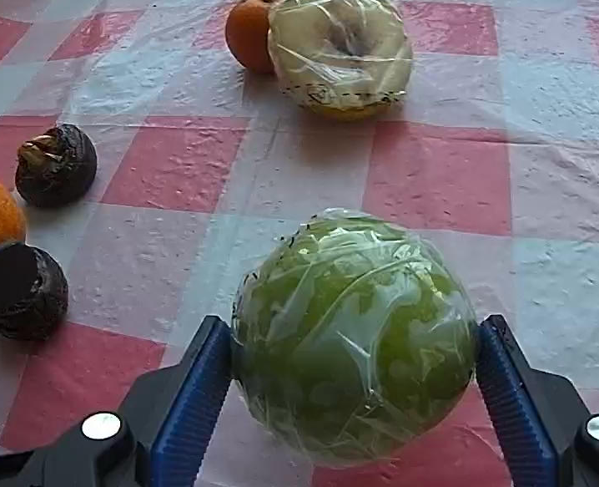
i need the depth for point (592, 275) 15.7 centimeters
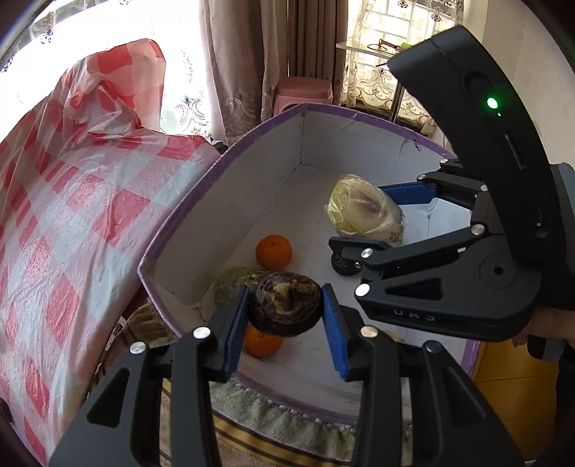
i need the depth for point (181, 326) 11.8 centimeters
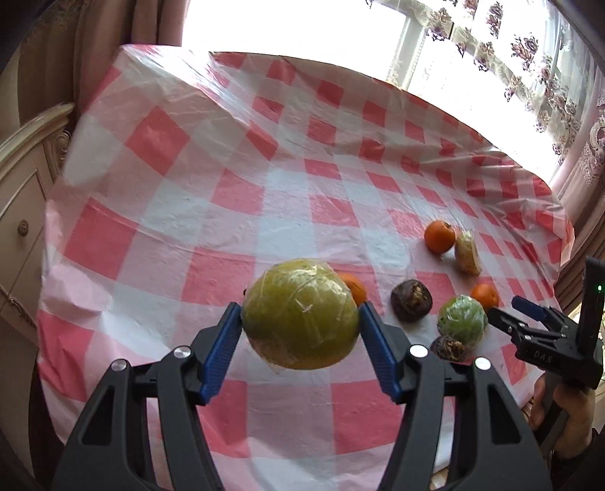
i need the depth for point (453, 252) 28.6 centimeters
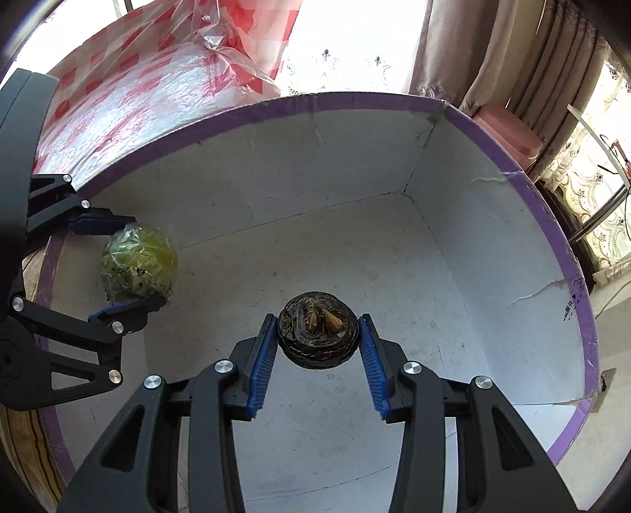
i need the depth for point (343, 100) 13.6 centimeters
